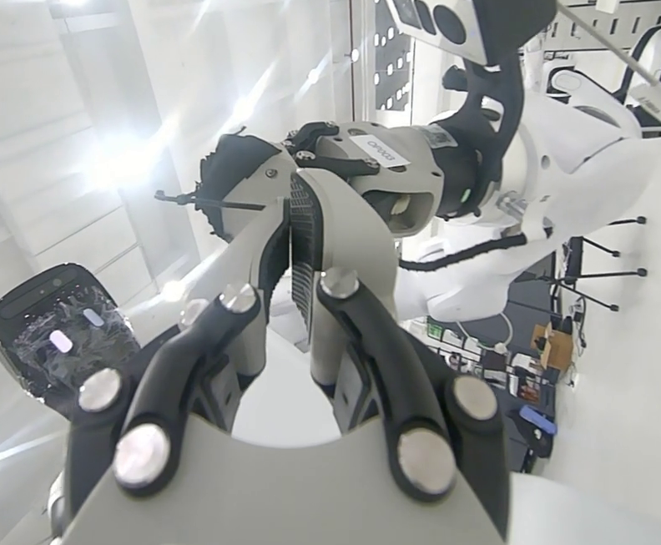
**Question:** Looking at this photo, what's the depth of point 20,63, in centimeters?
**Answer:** Around 232.4cm.

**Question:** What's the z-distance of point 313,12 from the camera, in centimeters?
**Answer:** Around 501.5cm.

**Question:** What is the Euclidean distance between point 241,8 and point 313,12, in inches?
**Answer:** Around 62.0in.

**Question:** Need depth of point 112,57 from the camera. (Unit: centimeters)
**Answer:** Around 301.3cm.

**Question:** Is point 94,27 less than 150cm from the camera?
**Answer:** No.

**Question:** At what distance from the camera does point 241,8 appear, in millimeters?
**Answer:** Around 3911mm.

